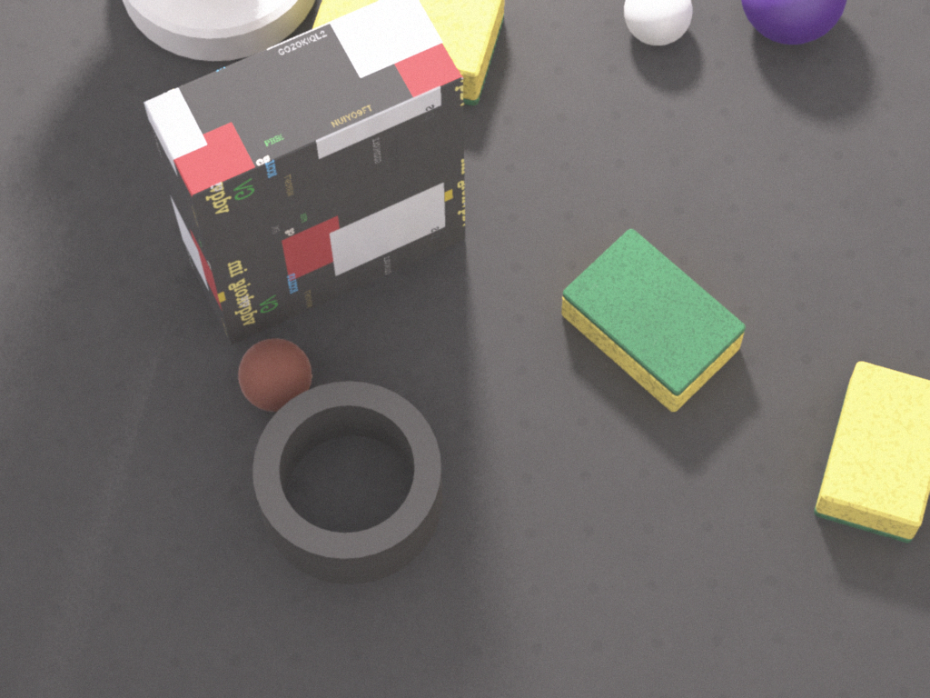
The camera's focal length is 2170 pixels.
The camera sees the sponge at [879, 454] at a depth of 1.2 metres.
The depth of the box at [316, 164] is 1.2 metres.
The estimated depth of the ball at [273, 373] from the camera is 1.2 metres.
